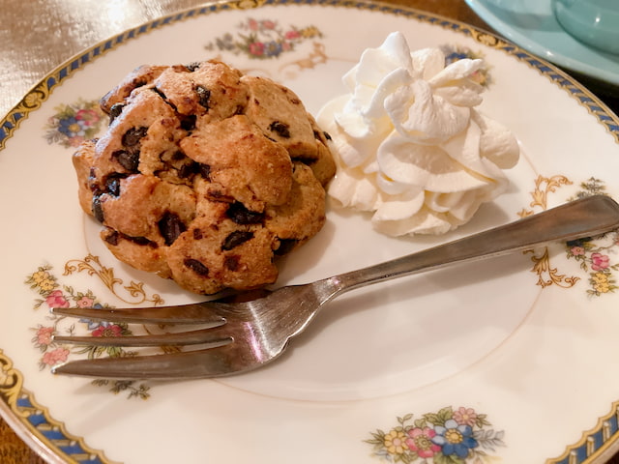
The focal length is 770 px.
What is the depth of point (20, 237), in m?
0.208
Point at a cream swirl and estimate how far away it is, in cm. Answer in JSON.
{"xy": [415, 140], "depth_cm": 21.0}
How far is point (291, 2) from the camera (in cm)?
28.1
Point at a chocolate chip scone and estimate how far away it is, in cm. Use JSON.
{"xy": [205, 175], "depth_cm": 19.8}
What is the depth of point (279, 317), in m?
0.196
